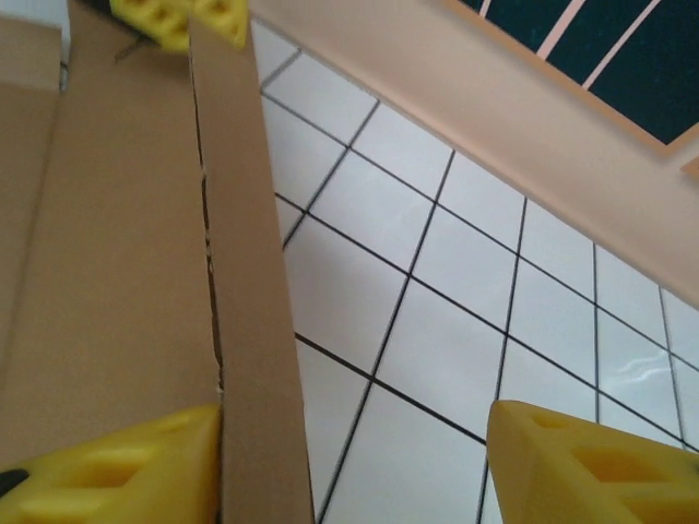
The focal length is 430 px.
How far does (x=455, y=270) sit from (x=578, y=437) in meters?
0.320

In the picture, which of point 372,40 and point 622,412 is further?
point 372,40

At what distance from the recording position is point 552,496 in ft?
0.214

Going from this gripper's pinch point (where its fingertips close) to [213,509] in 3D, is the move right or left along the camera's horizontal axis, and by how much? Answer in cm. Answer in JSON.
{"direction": "left", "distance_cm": 2.9}

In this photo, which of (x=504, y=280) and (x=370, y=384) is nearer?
(x=370, y=384)

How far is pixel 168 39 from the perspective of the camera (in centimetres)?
18.6

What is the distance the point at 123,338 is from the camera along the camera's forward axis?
22.3 cm

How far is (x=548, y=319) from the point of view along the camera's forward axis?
1.319 feet

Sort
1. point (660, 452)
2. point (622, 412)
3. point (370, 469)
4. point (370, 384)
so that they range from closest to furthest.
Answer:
point (660, 452), point (370, 469), point (370, 384), point (622, 412)

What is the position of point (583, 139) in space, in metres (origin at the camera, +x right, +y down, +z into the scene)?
(0.256, -0.139, 0.467)

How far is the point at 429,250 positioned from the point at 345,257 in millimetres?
86

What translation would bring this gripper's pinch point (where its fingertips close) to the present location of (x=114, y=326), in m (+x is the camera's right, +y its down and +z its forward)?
(-0.125, -0.003, 0.131)

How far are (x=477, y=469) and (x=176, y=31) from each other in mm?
310

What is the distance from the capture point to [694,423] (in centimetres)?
41.0

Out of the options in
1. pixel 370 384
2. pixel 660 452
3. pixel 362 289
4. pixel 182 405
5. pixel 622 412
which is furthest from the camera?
pixel 622 412

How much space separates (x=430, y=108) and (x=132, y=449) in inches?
19.40

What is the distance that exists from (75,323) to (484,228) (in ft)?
1.167

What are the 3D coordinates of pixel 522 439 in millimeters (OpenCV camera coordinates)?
(31, 30, 75)

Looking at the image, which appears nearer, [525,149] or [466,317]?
[466,317]

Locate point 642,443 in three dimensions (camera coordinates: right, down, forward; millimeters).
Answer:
(47, 29, 69)

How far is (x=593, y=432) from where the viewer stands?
0.240 ft

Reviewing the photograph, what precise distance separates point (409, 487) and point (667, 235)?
0.454 metres

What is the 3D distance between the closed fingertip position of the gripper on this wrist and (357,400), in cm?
19.8

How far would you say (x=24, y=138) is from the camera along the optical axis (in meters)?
0.263

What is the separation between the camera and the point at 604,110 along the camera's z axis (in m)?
0.441

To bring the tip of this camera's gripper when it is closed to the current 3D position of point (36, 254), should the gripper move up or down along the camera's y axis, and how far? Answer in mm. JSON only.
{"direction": "up", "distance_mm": 41}

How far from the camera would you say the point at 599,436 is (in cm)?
7.2
